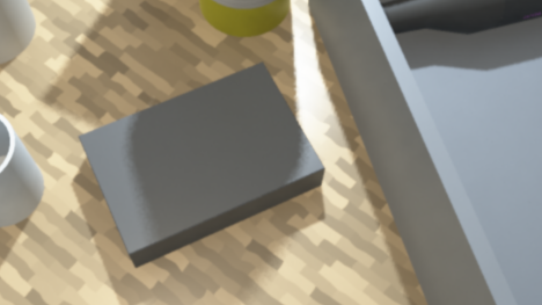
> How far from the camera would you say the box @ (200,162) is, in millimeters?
533 millimetres
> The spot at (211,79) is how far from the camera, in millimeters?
611 millimetres
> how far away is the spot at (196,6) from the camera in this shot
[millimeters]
649 millimetres
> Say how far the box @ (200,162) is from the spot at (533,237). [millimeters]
274 millimetres
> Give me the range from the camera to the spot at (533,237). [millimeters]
543 millimetres
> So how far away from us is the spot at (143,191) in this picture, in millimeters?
520 millimetres
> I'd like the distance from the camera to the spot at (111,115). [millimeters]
591 millimetres
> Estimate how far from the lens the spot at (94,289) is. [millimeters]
517 millimetres
